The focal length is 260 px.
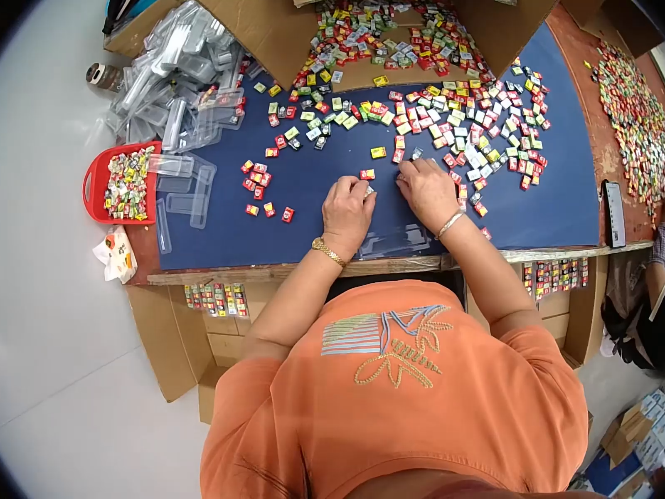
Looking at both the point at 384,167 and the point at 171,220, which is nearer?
the point at 384,167

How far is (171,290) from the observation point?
0.727 m

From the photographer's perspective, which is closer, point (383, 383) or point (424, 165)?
point (383, 383)

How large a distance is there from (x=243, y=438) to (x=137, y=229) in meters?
0.648

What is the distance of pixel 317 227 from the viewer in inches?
18.96

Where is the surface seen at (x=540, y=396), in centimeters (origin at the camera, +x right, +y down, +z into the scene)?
(18.6, 13.0, 14.2)

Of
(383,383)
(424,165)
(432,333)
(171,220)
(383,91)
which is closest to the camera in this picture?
(383,383)

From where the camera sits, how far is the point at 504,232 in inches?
16.04

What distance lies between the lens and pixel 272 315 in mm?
367

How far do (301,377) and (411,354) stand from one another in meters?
0.109

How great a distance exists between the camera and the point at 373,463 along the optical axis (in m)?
0.134

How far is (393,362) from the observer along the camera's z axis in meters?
0.223

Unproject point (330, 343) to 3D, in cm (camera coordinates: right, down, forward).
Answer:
(-0.2, 9.6, 25.0)

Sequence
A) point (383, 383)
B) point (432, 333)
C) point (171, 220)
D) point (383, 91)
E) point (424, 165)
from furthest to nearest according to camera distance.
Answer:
point (171, 220), point (383, 91), point (424, 165), point (432, 333), point (383, 383)

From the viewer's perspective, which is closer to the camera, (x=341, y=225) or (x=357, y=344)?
(x=357, y=344)

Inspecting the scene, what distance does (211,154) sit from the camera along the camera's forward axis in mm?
495

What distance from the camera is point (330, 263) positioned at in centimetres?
39.8

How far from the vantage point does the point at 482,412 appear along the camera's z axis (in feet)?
0.503

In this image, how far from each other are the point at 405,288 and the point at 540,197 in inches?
13.76

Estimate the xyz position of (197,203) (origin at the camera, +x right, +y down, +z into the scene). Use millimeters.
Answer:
(-302, -105, 509)

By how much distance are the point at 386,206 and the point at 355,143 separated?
0.130m

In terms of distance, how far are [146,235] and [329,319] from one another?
1.852 ft

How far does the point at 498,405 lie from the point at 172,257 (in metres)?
0.681
